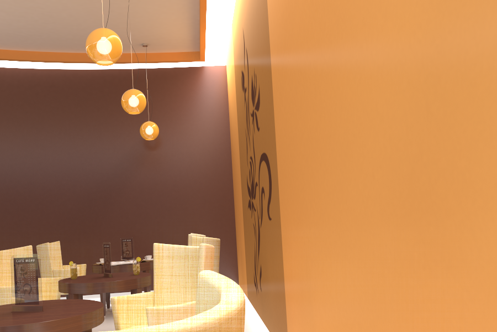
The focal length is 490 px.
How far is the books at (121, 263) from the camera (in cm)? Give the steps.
Edges: (110, 263), (134, 261)
Real size ≈ 30.5 cm
Size in the image = √((134 − 110)² + (263 − 261)²) = 24 px
Depth = focal length × real size ÷ size in the image = 490 × 30.5 ÷ 24 = 622.7 cm
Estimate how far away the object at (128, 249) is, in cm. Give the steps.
Edges: (126, 238), (127, 260)
Real size ≈ 29.1 cm
Size in the image = √((127 − 126)² + (260 − 238)²) = 22 px
Depth = focal length × real size ÷ size in the image = 490 × 29.1 ÷ 22 = 648.1 cm
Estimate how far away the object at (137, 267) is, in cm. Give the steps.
Edges: (137, 256), (135, 275)
Real size ≈ 17.9 cm
Size in the image = √((137 − 135)² + (275 − 256)²) = 19 px
Depth = focal length × real size ÷ size in the image = 490 × 17.9 ÷ 19 = 461.6 cm
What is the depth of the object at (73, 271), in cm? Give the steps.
Edges: (71, 261), (73, 279)
Real size ≈ 17.6 cm
Size in the image = √((73 − 71)² + (279 − 261)²) = 18 px
Depth = focal length × real size ÷ size in the image = 490 × 17.6 ÷ 18 = 479.1 cm
